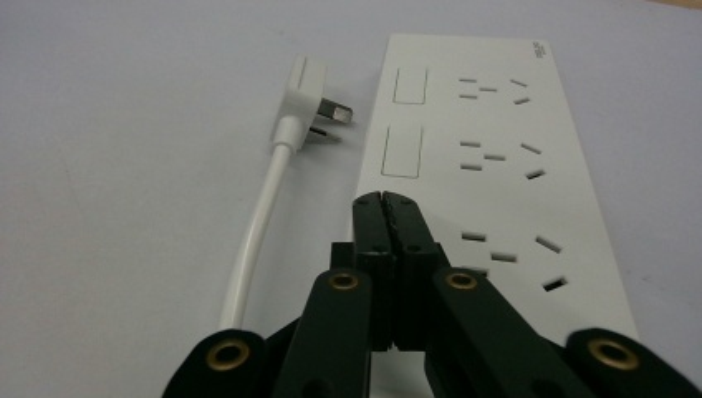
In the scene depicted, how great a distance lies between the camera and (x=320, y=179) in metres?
0.17

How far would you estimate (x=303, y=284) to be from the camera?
137 millimetres

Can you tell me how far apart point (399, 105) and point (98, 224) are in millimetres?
144

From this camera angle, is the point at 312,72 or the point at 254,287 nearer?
the point at 254,287

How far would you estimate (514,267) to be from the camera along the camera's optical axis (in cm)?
11.0

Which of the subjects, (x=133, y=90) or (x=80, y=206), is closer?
(x=80, y=206)

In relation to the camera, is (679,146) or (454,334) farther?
(679,146)

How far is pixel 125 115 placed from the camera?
0.677 feet

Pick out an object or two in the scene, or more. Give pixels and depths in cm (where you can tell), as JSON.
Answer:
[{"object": "white cable", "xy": [254, 236]}, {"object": "white power strip", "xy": [505, 165], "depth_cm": 13.6}]

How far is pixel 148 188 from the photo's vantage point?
17.1cm

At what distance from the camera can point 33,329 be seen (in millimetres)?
131

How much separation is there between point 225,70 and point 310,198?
12.3 cm

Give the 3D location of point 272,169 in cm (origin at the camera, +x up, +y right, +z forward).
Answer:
(1.1, -3.1, 14.3)

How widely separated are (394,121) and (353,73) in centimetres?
8.2

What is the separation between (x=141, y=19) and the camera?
281mm

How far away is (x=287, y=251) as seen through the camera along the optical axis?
0.15 m

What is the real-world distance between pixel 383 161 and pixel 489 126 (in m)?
0.05

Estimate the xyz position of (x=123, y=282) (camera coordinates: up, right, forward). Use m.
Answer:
(-0.033, -0.089, 0.140)
